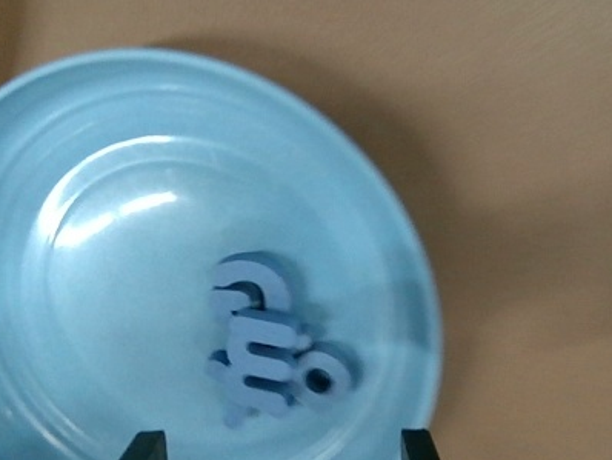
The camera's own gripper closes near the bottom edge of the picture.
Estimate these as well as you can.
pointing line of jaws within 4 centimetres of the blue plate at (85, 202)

No.

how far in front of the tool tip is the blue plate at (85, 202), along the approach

2.8 inches.

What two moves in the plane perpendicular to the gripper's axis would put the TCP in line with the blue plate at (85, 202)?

Left: 3.1 inches and up: 2.6 inches.

